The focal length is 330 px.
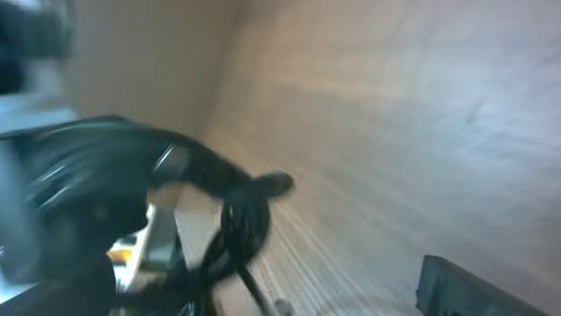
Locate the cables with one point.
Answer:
(245, 218)

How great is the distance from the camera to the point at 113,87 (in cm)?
73.7

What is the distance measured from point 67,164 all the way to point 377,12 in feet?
0.970

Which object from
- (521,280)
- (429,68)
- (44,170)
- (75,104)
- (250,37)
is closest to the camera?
(44,170)

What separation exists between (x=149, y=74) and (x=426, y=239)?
0.727 metres

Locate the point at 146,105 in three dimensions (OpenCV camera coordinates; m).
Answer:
(-0.329, -0.128, 0.779)

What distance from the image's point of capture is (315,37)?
41.3cm

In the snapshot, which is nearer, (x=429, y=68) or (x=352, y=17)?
(x=429, y=68)

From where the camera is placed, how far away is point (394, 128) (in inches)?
10.32

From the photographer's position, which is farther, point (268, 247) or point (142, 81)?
point (142, 81)

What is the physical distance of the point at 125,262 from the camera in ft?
6.956

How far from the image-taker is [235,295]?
0.445 m

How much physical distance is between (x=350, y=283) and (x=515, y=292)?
0.121 metres

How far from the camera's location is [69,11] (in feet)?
2.167

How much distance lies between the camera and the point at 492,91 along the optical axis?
19.9 cm

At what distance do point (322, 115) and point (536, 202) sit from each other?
8.64 inches

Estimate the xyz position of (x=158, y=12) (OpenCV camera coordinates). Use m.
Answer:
(-0.281, -0.334, 0.727)

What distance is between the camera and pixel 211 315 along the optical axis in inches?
18.88
